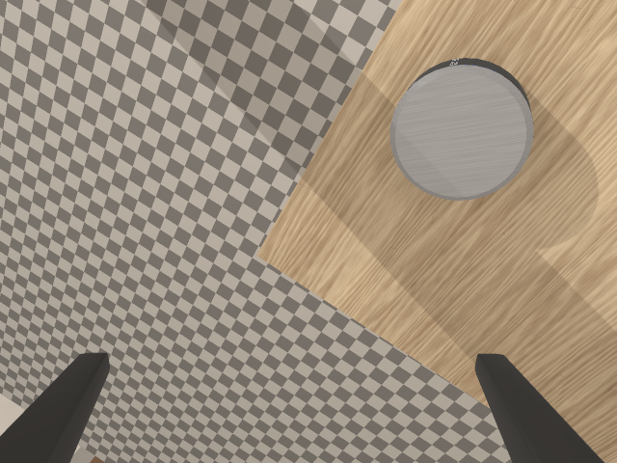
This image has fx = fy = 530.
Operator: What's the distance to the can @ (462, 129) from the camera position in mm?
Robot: 320
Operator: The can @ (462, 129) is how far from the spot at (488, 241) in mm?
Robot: 100
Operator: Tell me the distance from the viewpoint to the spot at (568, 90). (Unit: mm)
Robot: 325
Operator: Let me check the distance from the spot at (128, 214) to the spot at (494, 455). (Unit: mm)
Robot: 388
